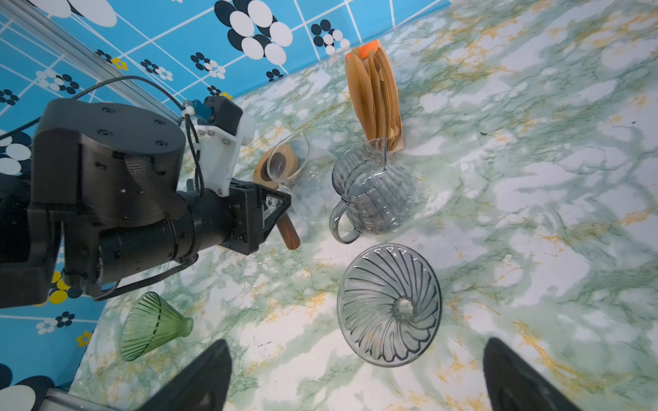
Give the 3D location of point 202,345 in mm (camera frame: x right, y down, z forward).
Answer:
(-215, 226, 472)

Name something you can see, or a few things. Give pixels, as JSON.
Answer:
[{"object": "green dripper", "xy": [149, 326]}, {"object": "grey ribbed glass pitcher", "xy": [369, 192]}, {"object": "grey glass dripper", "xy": [389, 304]}]

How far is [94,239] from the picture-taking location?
0.641 feet

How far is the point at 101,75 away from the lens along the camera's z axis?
2.623 feet

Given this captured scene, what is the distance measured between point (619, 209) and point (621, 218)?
10mm

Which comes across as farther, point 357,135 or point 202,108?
point 357,135

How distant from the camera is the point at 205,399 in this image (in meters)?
0.085

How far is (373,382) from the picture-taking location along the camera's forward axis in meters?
0.305

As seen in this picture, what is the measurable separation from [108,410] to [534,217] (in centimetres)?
77.1

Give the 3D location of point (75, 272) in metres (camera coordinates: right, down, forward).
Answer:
(-0.186, 0.046, 0.214)

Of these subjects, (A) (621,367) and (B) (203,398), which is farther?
(A) (621,367)

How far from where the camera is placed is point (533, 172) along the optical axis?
29.8cm

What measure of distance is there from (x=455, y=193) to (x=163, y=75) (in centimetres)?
87.6

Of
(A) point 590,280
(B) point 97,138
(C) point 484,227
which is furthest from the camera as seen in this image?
(C) point 484,227

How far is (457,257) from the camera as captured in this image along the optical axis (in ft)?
1.012

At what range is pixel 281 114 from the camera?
2.079 feet

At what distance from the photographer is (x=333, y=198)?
0.448 metres

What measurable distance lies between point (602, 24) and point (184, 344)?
0.818 m
